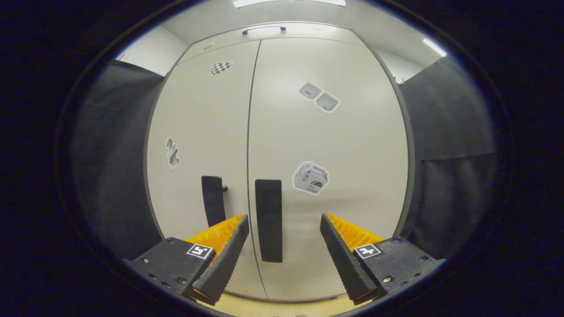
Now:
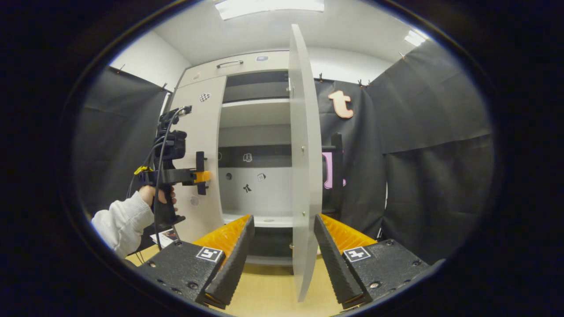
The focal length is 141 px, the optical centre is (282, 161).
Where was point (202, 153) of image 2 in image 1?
[218, 180]
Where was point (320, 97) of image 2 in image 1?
hidden
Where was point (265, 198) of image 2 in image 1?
hidden
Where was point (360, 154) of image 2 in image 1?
hidden
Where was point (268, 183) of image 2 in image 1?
hidden
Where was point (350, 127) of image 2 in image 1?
hidden
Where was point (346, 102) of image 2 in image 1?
hidden
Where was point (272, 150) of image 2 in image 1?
hidden
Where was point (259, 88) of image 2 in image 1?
hidden
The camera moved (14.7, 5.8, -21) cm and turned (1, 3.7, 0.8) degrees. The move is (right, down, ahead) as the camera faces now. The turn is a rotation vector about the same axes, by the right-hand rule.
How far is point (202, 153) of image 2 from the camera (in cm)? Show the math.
Match in image 1: (218, 180)
Lens distortion: too large to triangulate
Depth ≈ 36.7 cm
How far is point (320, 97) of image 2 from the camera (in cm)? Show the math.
Match in image 1: hidden, so can't triangulate
Depth ≈ 97.9 cm
